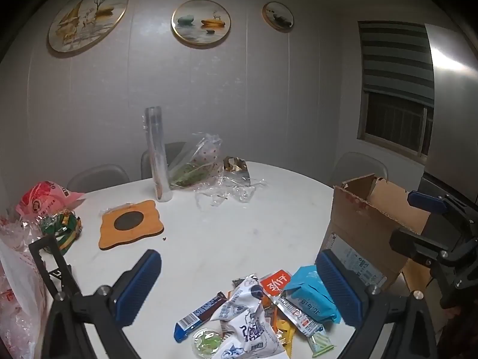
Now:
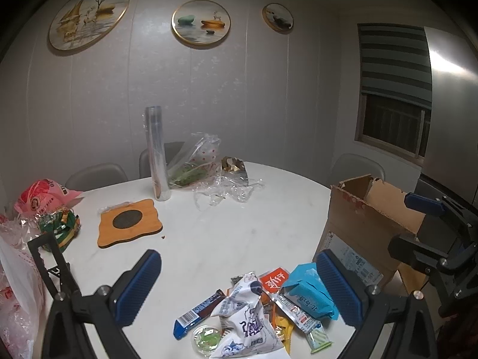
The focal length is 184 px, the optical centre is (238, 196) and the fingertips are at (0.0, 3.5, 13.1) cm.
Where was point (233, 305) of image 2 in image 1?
[233, 310]
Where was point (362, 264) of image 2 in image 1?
[366, 266]
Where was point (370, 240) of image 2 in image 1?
[373, 242]
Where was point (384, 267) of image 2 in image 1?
[387, 268]
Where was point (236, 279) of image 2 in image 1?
[237, 282]
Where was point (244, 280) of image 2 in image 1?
[245, 284]
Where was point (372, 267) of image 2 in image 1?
[375, 269]
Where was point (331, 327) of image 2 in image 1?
[333, 330]
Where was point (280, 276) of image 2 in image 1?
[282, 278]
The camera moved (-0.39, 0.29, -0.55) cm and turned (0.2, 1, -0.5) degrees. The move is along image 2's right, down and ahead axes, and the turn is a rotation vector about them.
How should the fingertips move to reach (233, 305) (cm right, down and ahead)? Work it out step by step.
Match in image 1: (233, 310)
Lens distortion: too large to triangulate
Depth: about 17.7 cm
Right of the camera: about -0.6 cm
Down from the camera: about 12.0 cm
From the fingertips = (right, down, depth) - fingertips = (-0.6, 12.0, 17.7) - (0.0, 3.5, 13.1) = (-0.6, 8.5, 4.6) cm
Between the fingers? no
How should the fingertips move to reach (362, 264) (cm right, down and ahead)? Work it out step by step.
Match in image 1: (366, 266)
Lens distortion: too large to triangulate
Depth: about 22.3 cm
Right of the camera: about 19.2 cm
Down from the camera: about 10.5 cm
From the fingertips = (right, down, depth) - fingertips = (19.2, 10.5, 22.3) - (0.0, 3.5, 13.1) = (19.2, 7.0, 9.2) cm
Between the fingers? no
